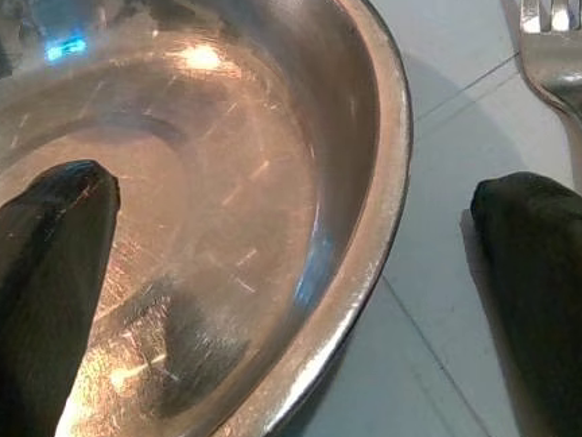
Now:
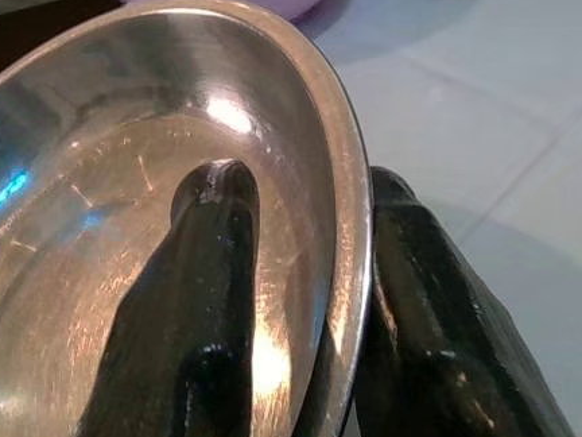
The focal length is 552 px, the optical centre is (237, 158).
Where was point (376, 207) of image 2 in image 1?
on the gripper
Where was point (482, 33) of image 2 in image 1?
hidden
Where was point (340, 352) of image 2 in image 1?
moved
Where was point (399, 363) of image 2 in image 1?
on the gripper
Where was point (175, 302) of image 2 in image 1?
on the gripper
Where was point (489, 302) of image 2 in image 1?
on the gripper
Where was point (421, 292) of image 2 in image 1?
on the gripper
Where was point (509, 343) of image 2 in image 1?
on the gripper
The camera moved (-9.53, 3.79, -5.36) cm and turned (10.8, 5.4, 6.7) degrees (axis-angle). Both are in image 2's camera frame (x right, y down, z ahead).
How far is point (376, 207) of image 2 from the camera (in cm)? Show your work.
Same point in image 1: it moves with the camera, so can't triangulate
Estimated depth: about 7.8 cm
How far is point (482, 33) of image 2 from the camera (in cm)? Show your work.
Same point in image 1: hidden, so can't triangulate
Estimated depth: about 22.1 cm
